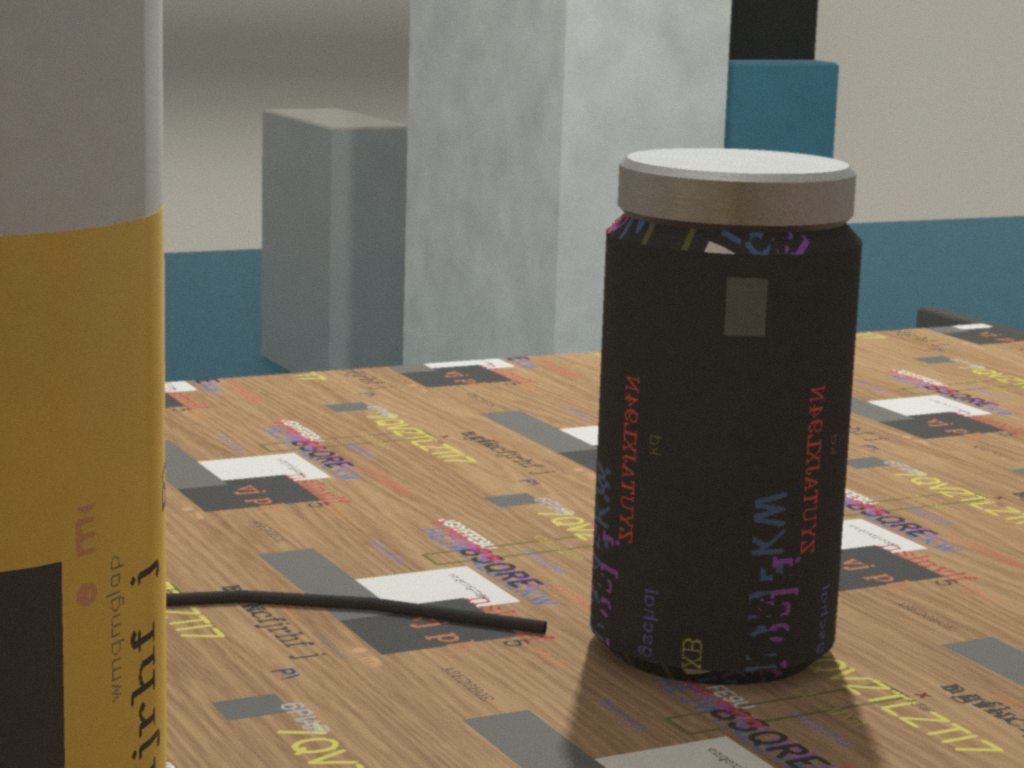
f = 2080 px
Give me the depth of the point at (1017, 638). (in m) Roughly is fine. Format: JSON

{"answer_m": 0.60}

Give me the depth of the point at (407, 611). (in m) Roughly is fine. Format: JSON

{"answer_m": 0.60}

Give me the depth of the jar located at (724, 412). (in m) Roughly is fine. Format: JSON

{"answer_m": 0.53}

